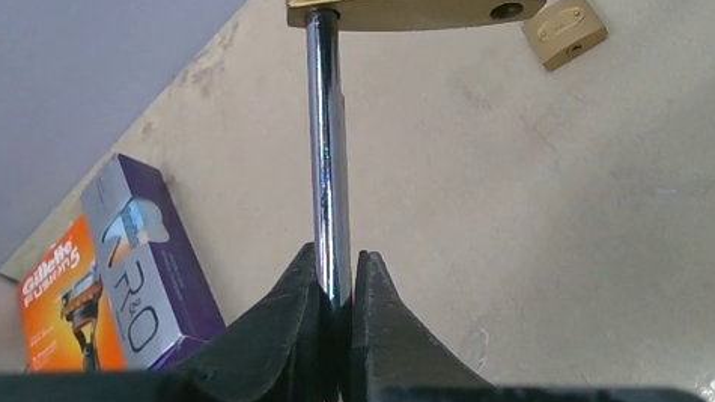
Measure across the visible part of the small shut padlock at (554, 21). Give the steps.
Real span ≈ 3.6 cm
Edge pixels: (528, 38), (587, 2)
Apparent span = sqrt((587 - 528)^2 + (38 - 2)^2) = 69 px
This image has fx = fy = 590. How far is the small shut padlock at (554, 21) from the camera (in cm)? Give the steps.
Distance = focal length * real span / apparent span = 590 * 3.6 / 69 = 30.8 cm
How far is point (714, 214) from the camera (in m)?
0.249
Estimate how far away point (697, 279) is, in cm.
24.3
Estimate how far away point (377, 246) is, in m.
0.336
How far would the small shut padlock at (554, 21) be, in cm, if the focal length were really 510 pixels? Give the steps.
Distance = focal length * real span / apparent span = 510 * 3.6 / 69 = 26.6 cm
